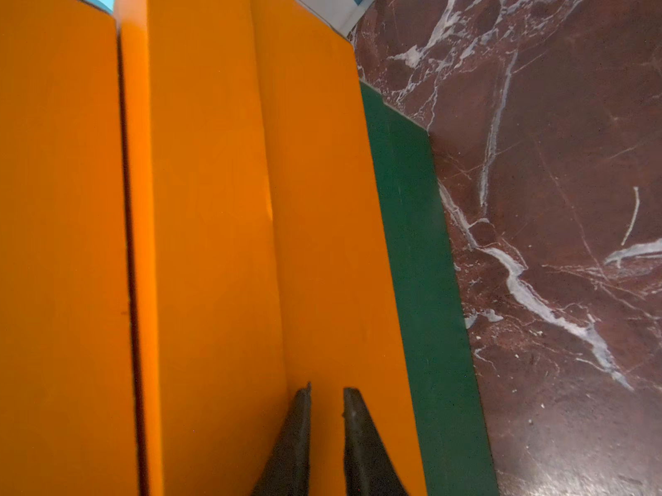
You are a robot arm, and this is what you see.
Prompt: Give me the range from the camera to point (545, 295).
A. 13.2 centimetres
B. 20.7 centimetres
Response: B.

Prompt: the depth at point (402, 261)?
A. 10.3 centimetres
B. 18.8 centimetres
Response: B.

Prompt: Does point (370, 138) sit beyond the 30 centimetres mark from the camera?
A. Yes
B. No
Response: B.

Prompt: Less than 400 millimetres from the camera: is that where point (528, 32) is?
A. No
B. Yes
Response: B.

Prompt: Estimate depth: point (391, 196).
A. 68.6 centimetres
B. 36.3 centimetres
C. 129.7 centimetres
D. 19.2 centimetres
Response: D.

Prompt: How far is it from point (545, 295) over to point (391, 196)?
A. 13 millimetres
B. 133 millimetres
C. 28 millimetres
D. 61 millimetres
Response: B.

